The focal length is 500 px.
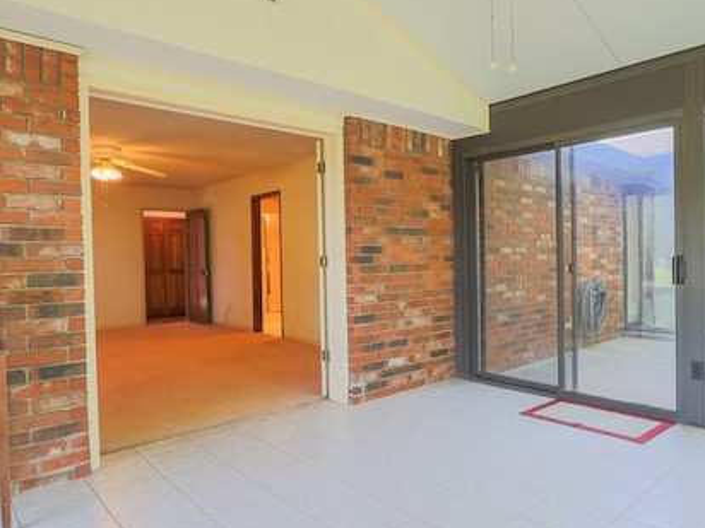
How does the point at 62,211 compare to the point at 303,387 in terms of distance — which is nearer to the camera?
the point at 62,211

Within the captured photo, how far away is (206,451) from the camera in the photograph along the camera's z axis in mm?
3086

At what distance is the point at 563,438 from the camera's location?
9.83 ft

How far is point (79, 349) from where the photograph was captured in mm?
2807

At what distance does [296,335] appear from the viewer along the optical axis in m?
7.02

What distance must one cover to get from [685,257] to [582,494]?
1762mm

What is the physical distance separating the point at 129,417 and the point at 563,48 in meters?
4.01

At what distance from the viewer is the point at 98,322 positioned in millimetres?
8466

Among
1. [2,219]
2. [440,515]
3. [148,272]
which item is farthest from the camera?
[148,272]

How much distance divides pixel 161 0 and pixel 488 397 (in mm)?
3401

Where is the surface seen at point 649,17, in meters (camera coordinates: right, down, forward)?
(1.79, -1.48, 2.85)

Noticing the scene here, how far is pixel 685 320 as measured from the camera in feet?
10.1

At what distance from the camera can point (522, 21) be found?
10.3 feet

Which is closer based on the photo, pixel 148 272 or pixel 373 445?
pixel 373 445

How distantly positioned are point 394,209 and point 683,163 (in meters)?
2.12

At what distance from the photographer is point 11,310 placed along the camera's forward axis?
2621mm

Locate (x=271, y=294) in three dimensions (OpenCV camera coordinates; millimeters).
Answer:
(-1345, 536, 8811)

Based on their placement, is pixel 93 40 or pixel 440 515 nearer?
pixel 440 515

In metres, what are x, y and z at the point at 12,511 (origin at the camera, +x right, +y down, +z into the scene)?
(-1.53, 1.13, 2.47)

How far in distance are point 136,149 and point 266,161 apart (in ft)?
5.02

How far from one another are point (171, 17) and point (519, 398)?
3432 millimetres

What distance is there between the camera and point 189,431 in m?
3.47

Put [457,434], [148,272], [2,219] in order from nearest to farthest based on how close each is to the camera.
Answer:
[2,219] < [457,434] < [148,272]
